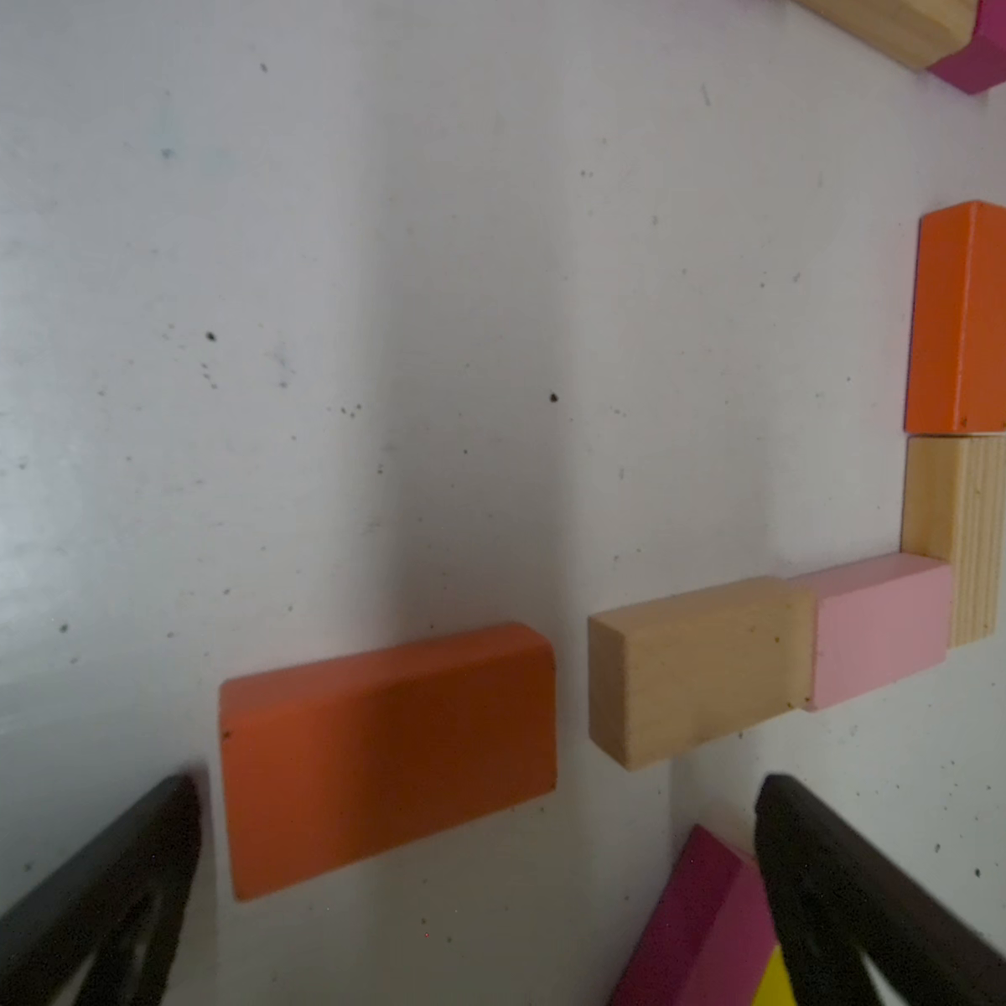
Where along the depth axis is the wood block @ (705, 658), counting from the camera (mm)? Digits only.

130

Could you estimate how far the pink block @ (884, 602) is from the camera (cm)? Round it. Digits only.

16

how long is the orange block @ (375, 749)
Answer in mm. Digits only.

61

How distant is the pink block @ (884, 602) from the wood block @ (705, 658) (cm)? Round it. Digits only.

7

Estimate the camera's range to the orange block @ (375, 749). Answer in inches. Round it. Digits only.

4

